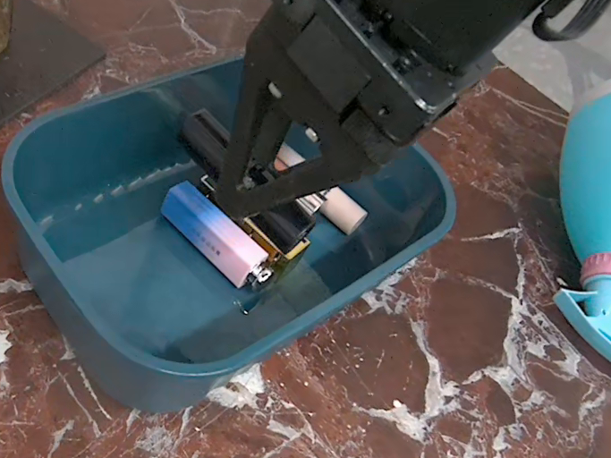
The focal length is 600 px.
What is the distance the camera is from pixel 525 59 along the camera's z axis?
0.745 m

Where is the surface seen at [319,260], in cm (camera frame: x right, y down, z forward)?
(0.5, 2.0, 40.8)

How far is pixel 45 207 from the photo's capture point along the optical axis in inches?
12.87

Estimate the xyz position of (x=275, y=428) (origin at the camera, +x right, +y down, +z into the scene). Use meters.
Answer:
(-0.017, 0.100, 0.321)

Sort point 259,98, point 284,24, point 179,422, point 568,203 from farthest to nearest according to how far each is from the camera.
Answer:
point 568,203
point 179,422
point 259,98
point 284,24

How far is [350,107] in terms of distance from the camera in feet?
0.708

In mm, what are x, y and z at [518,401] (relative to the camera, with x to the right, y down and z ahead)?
(119, 99, 405)

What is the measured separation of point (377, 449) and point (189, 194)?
174mm

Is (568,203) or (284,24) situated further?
(568,203)

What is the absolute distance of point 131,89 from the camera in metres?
0.345

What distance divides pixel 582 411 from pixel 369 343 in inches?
5.33

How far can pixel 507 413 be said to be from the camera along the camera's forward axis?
15.59 inches

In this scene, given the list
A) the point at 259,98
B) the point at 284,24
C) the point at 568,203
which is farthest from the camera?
the point at 568,203

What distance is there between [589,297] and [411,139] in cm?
30.2

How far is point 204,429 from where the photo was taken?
30.3cm

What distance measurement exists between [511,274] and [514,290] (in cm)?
1.4

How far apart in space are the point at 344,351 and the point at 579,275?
0.706 ft

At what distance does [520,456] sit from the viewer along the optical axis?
0.379 metres

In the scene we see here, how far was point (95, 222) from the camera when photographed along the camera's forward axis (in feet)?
1.152

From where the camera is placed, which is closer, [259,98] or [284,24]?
[284,24]

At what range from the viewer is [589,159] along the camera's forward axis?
1.704ft
